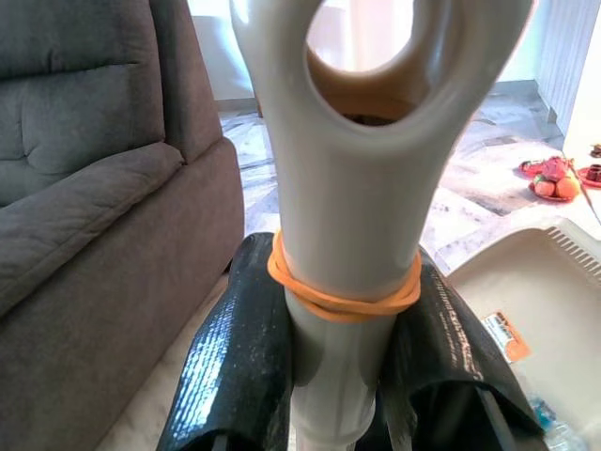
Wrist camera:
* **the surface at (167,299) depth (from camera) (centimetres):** 95
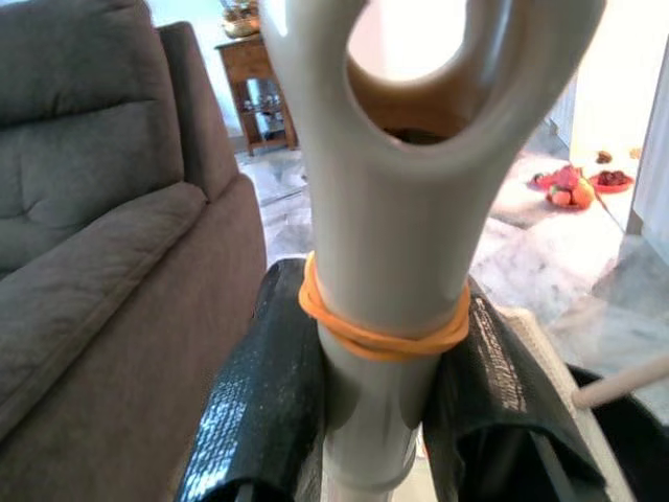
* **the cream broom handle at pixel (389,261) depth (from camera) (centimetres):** 8
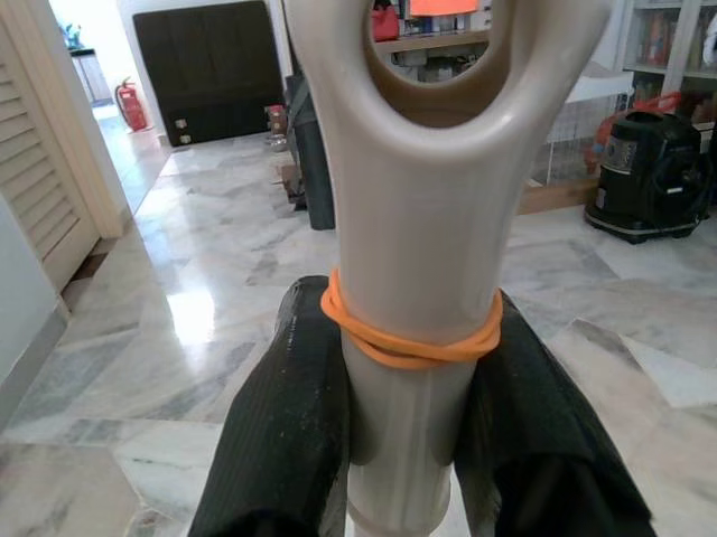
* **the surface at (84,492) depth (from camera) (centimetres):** 99
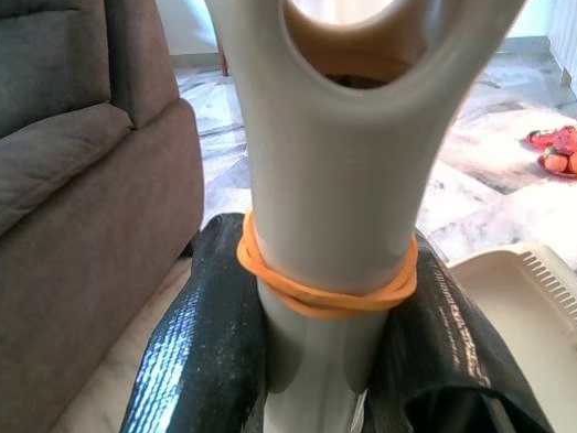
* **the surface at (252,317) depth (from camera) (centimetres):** 6
